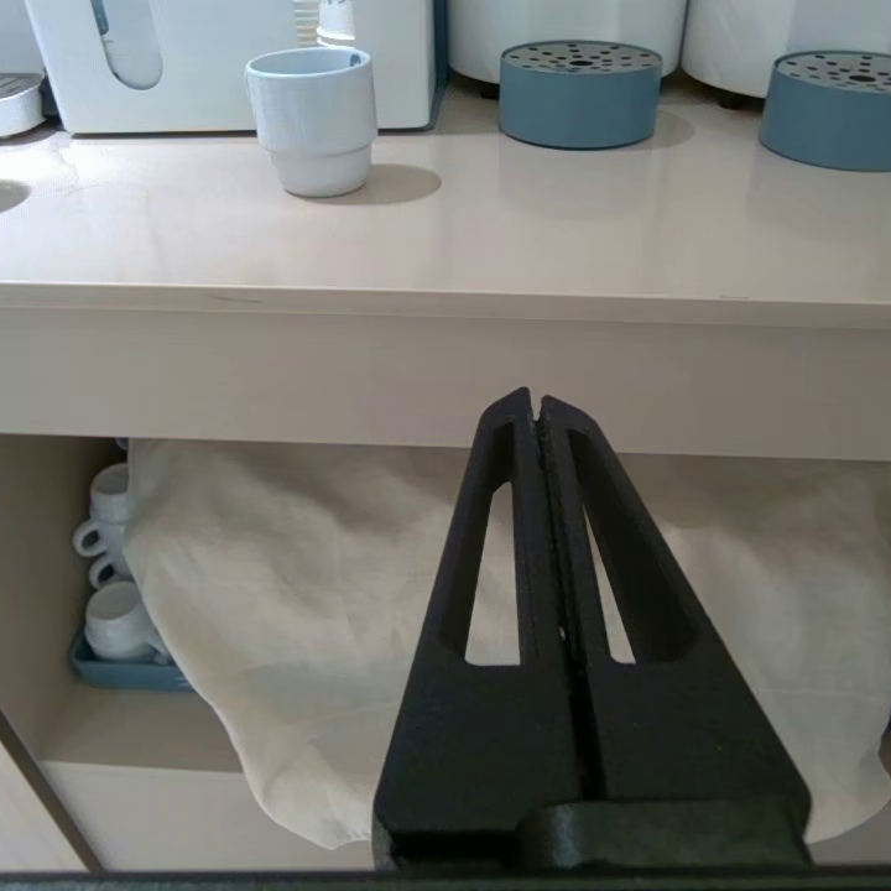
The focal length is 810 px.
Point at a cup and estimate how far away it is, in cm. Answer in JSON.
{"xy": [308, 84], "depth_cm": 45.7}
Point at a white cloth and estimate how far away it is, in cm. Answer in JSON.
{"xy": [286, 533], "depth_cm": 72.1}
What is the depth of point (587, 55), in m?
0.601
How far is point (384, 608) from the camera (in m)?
0.707
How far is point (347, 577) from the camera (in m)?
0.710
